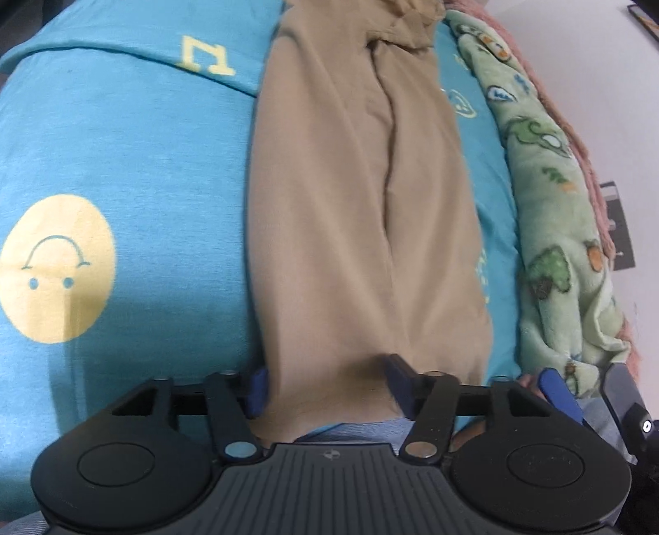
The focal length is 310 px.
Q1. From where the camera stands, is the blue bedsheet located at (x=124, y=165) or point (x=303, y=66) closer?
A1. the blue bedsheet located at (x=124, y=165)

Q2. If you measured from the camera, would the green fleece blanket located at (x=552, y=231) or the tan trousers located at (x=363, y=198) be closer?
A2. the tan trousers

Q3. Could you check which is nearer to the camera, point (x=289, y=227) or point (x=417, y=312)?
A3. point (x=289, y=227)

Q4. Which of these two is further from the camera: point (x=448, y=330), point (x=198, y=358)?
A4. point (x=448, y=330)

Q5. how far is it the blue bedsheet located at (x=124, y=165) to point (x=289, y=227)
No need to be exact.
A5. 10 cm

